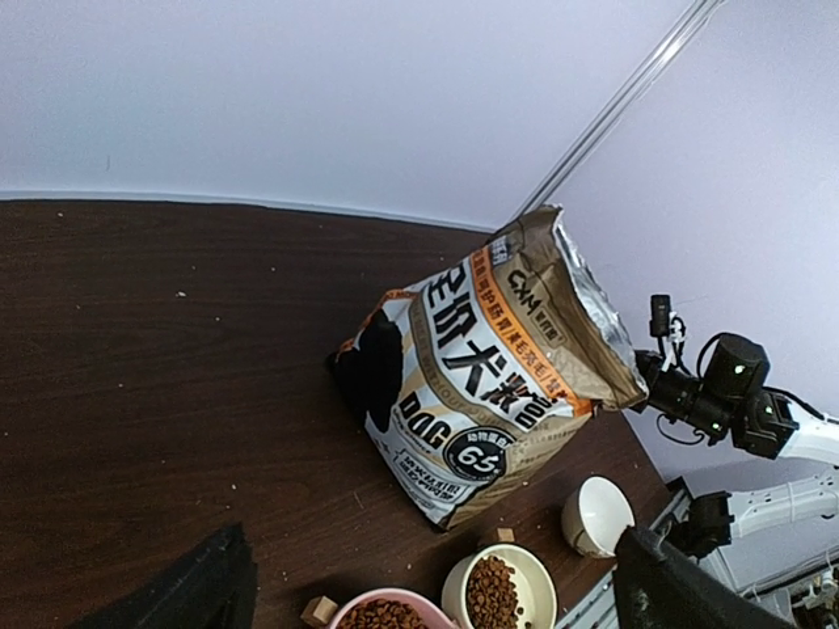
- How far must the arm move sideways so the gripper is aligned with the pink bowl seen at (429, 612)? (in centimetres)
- 0.3 cm to the left
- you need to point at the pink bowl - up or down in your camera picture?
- down
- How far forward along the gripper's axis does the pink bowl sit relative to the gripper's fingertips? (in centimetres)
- about 14.4 cm
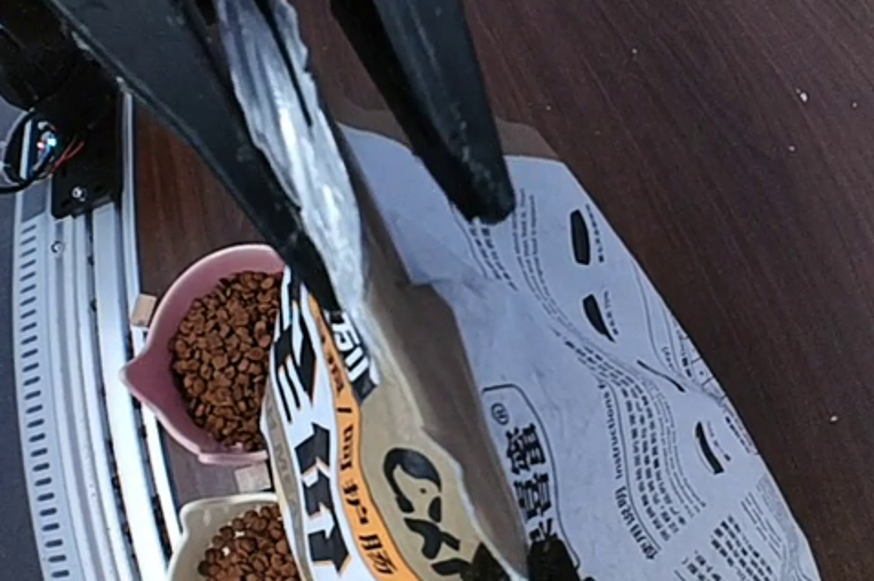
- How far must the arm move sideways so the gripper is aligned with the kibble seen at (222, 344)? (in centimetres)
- 16.7 cm to the left
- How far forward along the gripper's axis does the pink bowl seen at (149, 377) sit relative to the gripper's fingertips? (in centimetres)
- about 18.6 cm
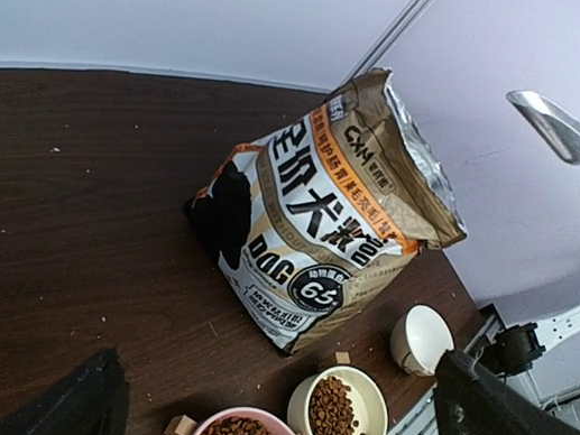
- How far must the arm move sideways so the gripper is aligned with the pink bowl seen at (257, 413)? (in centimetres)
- 2.2 cm to the left
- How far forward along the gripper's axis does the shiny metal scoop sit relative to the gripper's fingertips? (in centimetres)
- about 22.8 cm
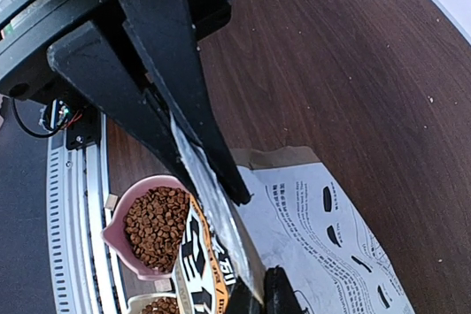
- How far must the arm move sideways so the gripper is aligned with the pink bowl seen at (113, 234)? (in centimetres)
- 17.7 cm to the left
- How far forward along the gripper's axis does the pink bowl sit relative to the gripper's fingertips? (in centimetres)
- about 17.1 cm
